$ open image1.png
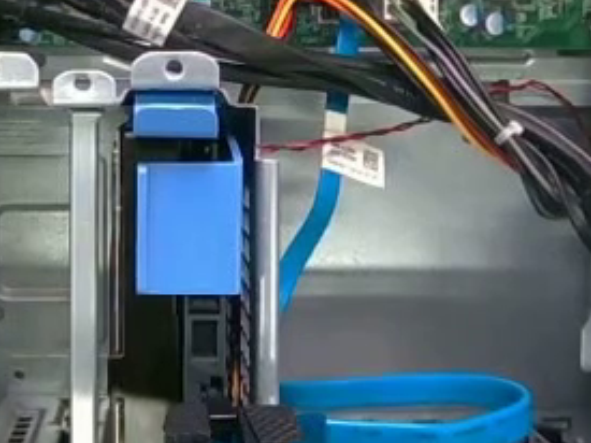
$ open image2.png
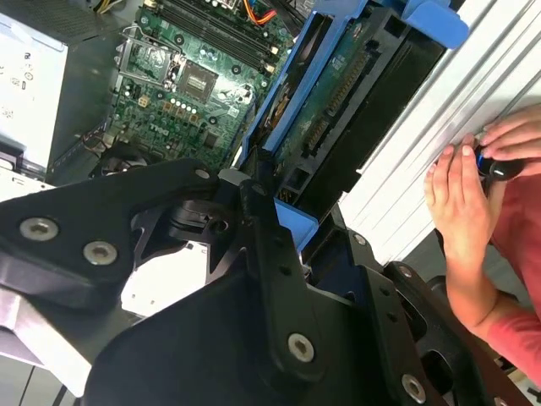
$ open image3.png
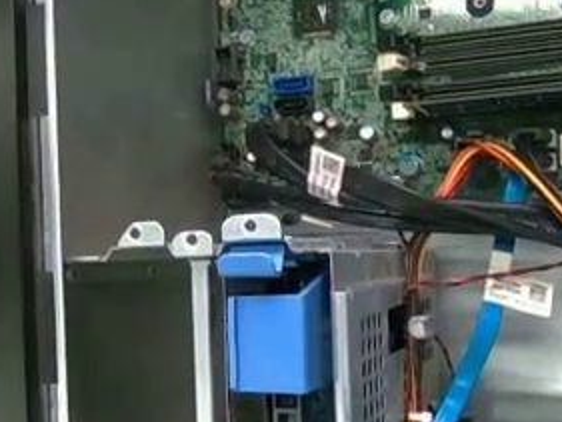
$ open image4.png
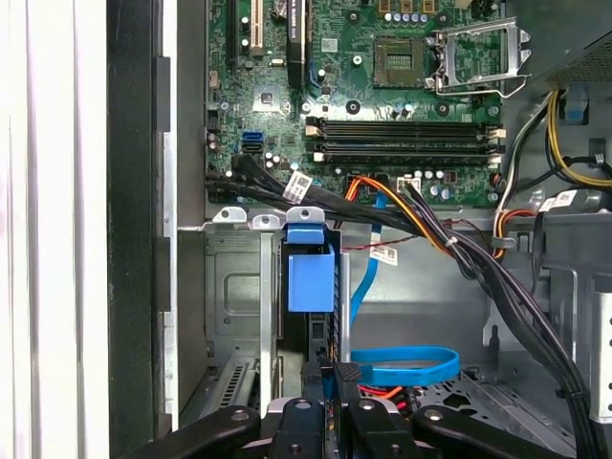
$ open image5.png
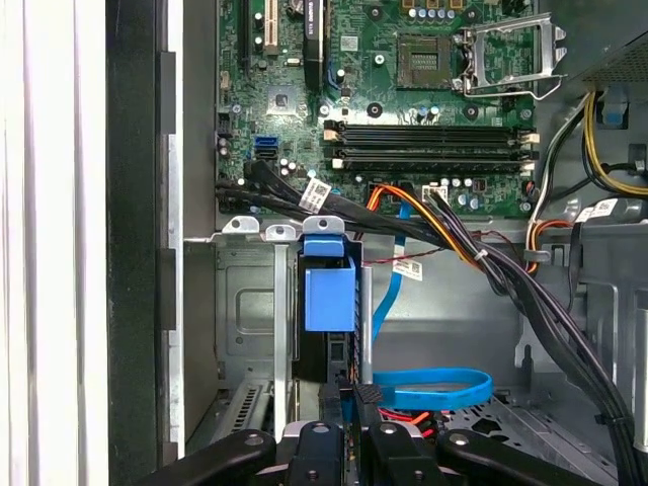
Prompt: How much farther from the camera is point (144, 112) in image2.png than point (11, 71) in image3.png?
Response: 22.5 centimeters

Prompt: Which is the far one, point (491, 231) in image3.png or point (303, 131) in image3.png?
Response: point (303, 131) in image3.png

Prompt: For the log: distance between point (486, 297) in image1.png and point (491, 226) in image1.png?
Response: 2.8 centimeters

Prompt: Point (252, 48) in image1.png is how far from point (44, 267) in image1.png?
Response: 12.8 centimeters

